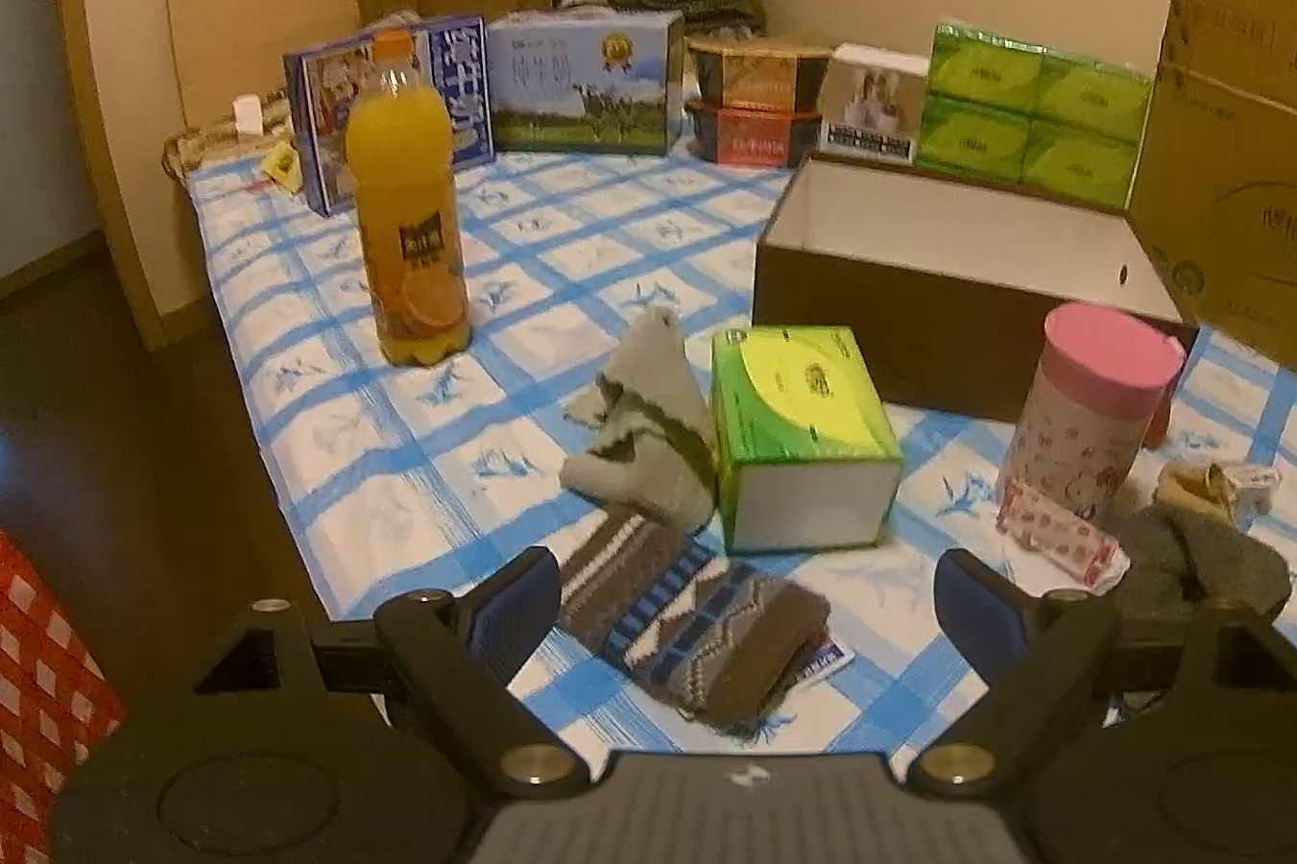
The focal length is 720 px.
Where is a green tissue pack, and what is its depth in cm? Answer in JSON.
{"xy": [803, 428], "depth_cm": 40.1}
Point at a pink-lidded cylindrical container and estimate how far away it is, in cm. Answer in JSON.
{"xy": [1106, 368], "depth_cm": 37.7}
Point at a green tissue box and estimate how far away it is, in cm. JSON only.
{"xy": [968, 137], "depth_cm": 78.8}
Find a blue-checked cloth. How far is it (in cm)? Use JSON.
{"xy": [408, 480], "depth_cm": 45.2}
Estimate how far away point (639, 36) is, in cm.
90.3
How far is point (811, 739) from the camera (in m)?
0.328
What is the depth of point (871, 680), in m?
0.359
